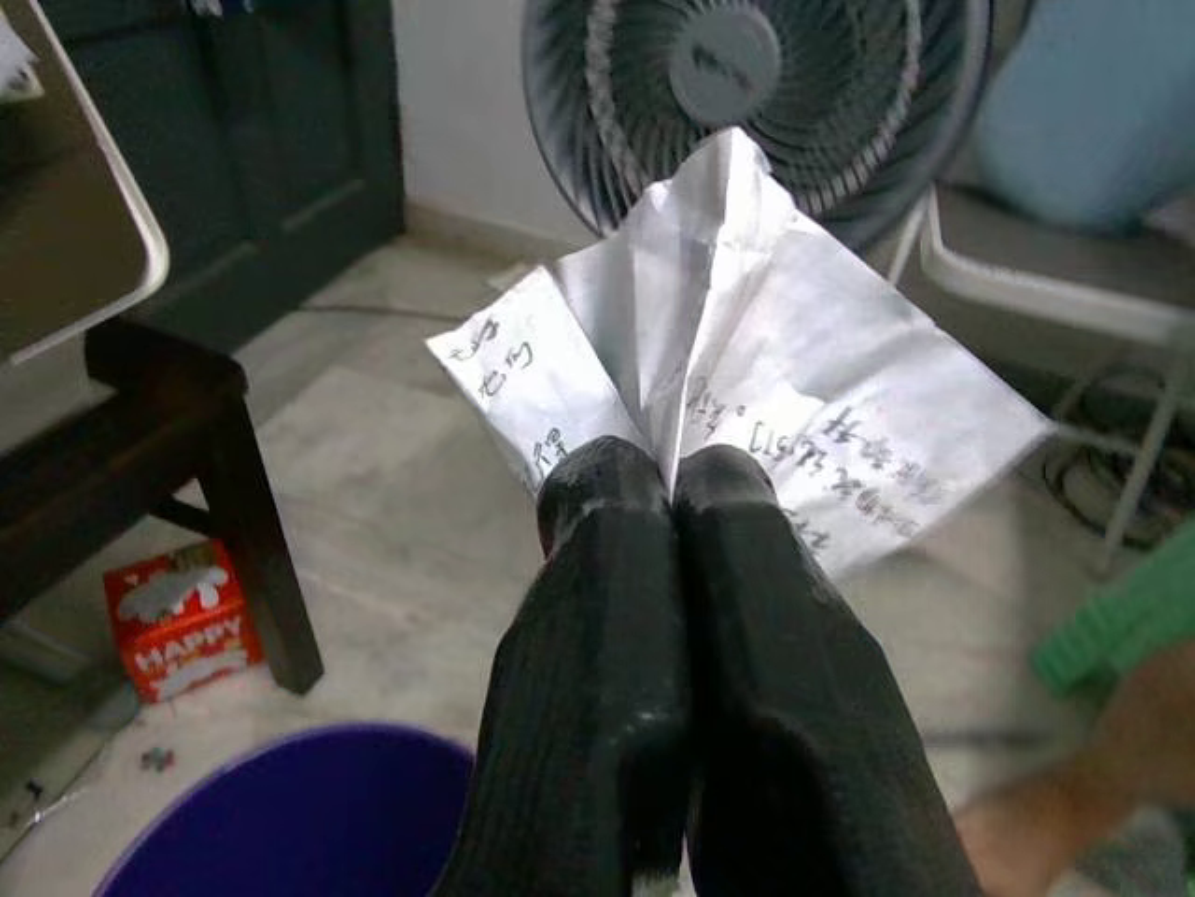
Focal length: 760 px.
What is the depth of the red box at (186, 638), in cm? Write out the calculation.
Physical size ~ 15.3 cm
Edges: (159, 555), (202, 684)
Size in pixels = sqrt((202 - 159)**2 + (684 - 555)**2) = 136 px
Distance = focal length * physical size / size in pixels = 760 * 15.3 / 136 = 85.5 cm
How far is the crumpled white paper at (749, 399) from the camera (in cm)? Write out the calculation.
Physical size ~ 6.5 cm
Edges: (627, 226), (865, 563)
Size in pixels = sqrt((865 - 627)**2 + (563 - 226)**2) = 413 px
Distance = focal length * physical size / size in pixels = 760 * 6.5 / 413 = 12.0 cm
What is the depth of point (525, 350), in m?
0.119
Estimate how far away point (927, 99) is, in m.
0.411
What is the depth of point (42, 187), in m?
0.399
